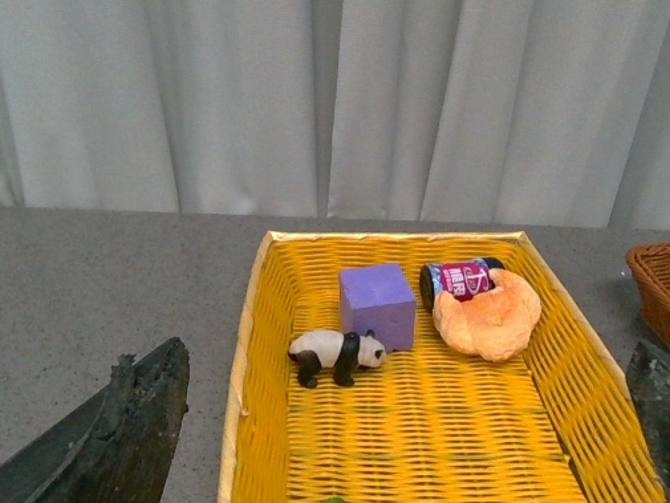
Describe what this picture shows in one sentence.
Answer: A yellow woven basket on a grey speckled surface holds a toy panda, a purple block, a cylindrical container and a fluffy orange item, with a pale curtain behind.
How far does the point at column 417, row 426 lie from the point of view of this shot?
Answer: 41.7cm
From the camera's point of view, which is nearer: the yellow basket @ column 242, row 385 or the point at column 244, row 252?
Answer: the yellow basket @ column 242, row 385
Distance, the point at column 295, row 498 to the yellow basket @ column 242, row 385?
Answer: 8.6cm
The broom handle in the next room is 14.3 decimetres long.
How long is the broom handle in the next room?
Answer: The broom handle is 14.3 decimetres long.
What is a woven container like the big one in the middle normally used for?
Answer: It is normally used for holding or carrying things.
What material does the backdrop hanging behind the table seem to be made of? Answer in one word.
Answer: Fabric
